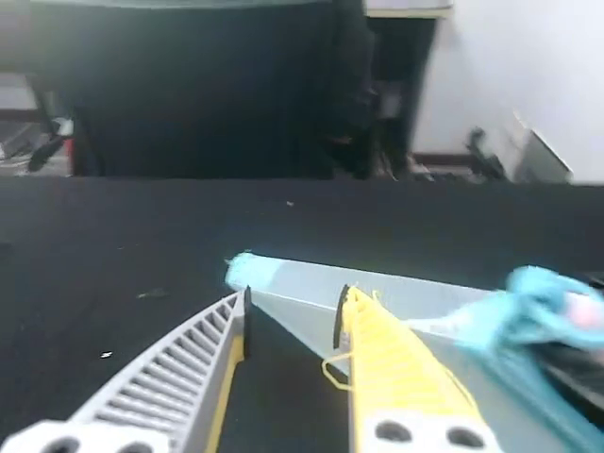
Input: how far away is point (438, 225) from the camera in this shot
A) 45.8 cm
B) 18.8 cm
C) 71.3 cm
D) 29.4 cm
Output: A
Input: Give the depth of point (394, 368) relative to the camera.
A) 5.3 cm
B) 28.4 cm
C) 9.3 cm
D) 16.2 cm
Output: C
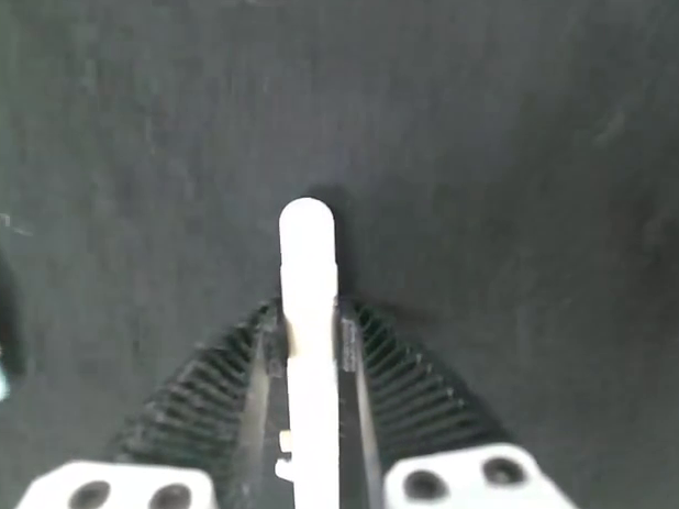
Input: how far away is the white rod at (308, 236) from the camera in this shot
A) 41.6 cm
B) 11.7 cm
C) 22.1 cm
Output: B
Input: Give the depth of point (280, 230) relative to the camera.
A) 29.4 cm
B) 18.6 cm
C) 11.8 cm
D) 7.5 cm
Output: C
